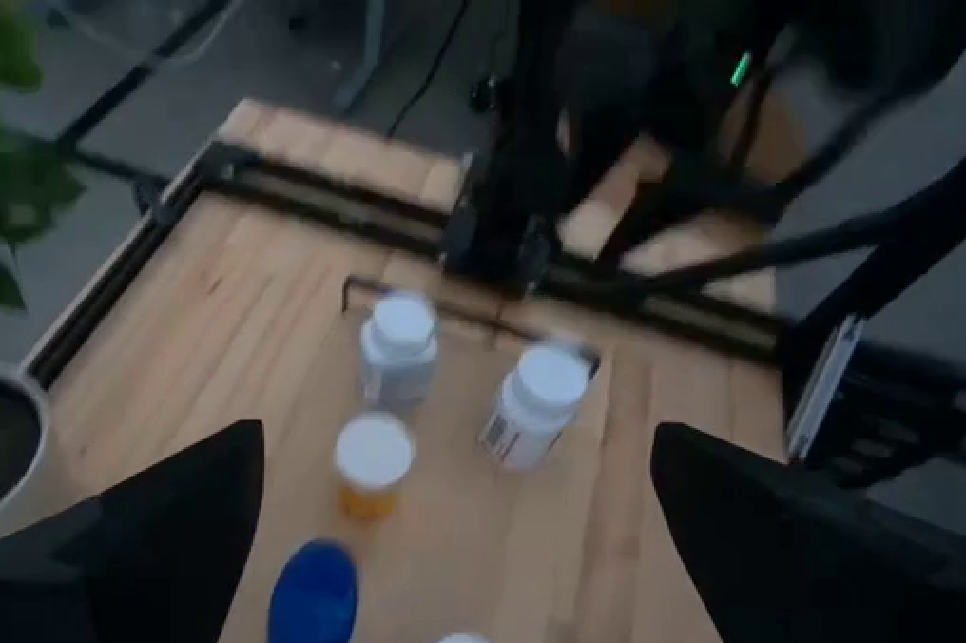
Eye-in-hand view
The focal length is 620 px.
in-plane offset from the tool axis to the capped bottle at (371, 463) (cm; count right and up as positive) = (-3.6, -12.7)
